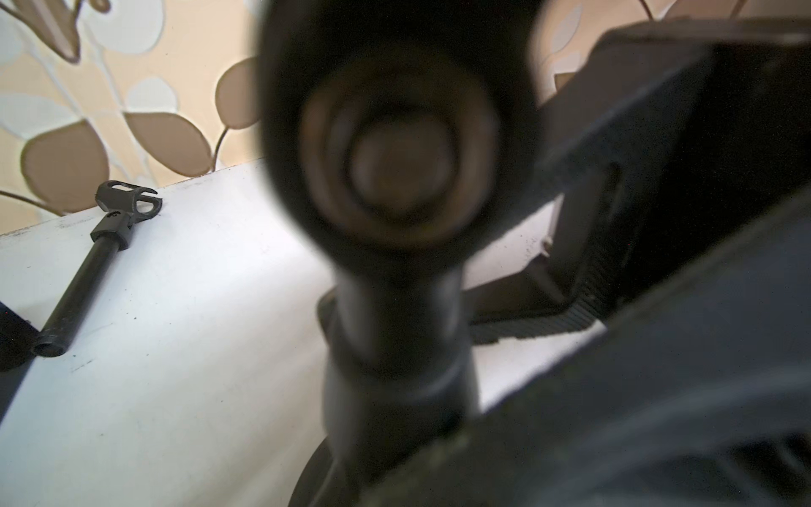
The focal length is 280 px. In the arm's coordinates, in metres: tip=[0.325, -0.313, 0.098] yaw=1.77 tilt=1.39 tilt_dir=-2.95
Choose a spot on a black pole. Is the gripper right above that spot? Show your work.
Black pole: pixel (97, 263)
Spot straight below the gripper: (399, 497)
Offset right in the picture ≈ -0.262 m
Offset up in the picture ≈ 0.145 m
Picture right, in the arm's axes = (cos(yaw), sin(yaw)) = (cos(1.77), sin(1.77)) = (-0.198, 0.980)
Picture up, in the arm's axes = (-sin(yaw), cos(yaw)) = (-0.980, -0.198)
Move = offset right × picture right + offset up × picture up = -0.262 × (-0.198, 0.980) + 0.145 × (-0.980, -0.198) = (-0.090, -0.285) m
Goal = tip + move = (0.325, -0.313) + (-0.090, -0.285) = (0.235, -0.598) m
Length of the move = √((-0.090)² + (-0.285)²) = 0.299 m
Lined up (within 0.02 m)? 0.299 ≥ 0.02, so no
